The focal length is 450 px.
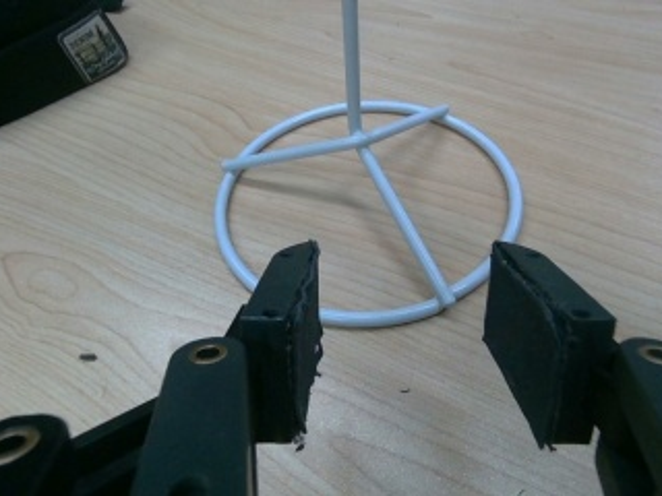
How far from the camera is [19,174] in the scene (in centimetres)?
23.8

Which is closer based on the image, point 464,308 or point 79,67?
point 464,308

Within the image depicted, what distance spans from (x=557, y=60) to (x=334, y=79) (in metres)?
0.134

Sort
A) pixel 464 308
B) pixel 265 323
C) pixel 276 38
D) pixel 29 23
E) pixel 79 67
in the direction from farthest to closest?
pixel 276 38
pixel 79 67
pixel 29 23
pixel 464 308
pixel 265 323

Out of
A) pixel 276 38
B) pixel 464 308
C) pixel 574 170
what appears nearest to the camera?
pixel 464 308

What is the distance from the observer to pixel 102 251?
0.653ft

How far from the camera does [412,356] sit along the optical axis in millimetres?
152

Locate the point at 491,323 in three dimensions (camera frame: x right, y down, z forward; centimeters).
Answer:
(3.8, 1.8, 10.5)

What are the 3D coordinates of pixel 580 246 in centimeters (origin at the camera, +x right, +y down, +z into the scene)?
(10.0, 0.0, 17.3)

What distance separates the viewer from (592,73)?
0.809 feet

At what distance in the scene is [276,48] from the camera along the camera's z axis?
0.972 feet

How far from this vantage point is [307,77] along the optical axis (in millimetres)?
271

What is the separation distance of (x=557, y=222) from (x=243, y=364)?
0.528 ft

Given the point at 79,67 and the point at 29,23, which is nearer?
the point at 29,23

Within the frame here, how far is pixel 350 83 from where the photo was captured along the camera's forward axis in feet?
0.557

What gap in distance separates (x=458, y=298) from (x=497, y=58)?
17.7cm

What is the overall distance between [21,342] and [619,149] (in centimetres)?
26.8

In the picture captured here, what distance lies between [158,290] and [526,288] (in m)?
0.145

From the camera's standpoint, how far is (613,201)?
0.186m

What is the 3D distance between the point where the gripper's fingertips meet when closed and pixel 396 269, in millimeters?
66

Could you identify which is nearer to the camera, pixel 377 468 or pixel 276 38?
pixel 377 468

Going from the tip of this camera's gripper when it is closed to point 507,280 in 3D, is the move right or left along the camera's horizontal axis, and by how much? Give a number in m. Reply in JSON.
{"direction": "right", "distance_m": 0.019}

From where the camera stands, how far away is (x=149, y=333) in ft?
0.560

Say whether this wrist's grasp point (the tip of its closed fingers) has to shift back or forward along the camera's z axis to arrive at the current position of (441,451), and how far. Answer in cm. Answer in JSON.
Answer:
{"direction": "forward", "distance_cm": 2.1}

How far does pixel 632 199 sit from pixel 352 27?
0.454 feet

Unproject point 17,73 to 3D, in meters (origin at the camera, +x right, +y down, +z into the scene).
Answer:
(-0.173, -0.097, 0.261)

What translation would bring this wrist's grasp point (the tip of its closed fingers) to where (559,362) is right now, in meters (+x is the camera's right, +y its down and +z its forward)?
(0.020, 0.010, -0.040)
